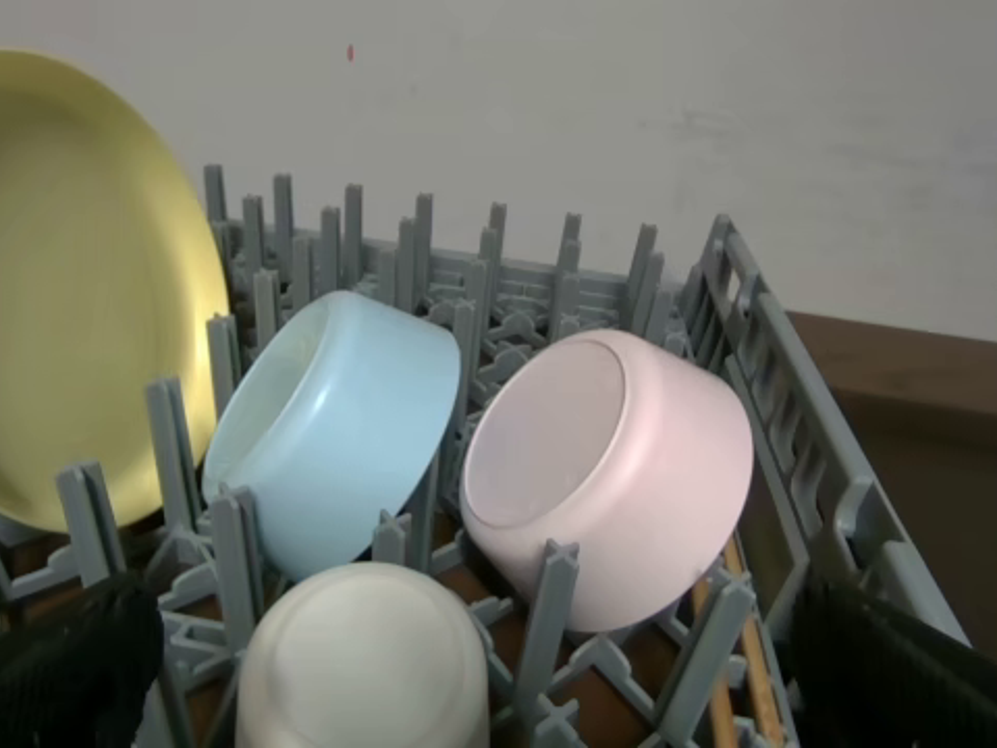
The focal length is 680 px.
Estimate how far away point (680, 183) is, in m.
0.549
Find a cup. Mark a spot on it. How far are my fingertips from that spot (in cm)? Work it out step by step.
Where the fingertips would meet: pixel (461, 613), depth ≈ 9.5 cm
Cup: pixel (364, 661), depth ≈ 15.3 cm
Forward = object depth − fingertip depth = 15.3 − 9.5 = 5.8 cm
Right of the fingertips ≈ -2.3 cm
Down from the fingertips ≈ 3.2 cm
Distance = √(forward² + right² + down²) = √(5.8² + (-2.3)² + 3.2²) = 7.0 cm
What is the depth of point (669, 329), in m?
0.511
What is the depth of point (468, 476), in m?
0.269
